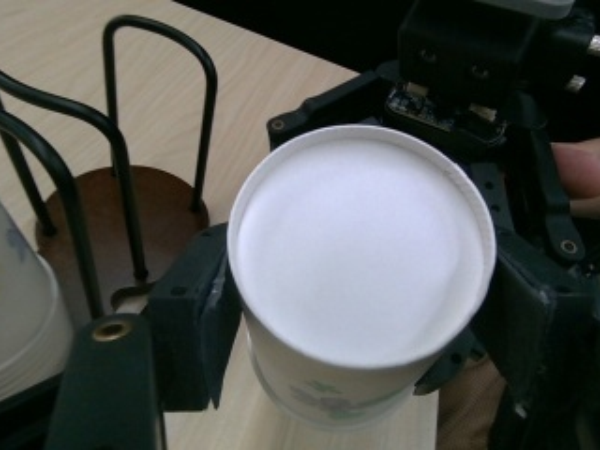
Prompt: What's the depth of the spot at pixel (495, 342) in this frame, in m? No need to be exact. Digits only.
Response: 0.08

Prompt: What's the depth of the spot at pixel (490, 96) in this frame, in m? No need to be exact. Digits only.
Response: 0.15

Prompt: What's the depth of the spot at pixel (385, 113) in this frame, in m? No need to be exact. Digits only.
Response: 0.17

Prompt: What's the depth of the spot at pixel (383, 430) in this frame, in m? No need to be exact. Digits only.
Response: 0.23

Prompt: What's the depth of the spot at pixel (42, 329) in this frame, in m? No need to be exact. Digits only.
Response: 0.17

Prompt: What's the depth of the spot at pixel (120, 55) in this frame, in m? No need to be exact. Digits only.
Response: 0.42

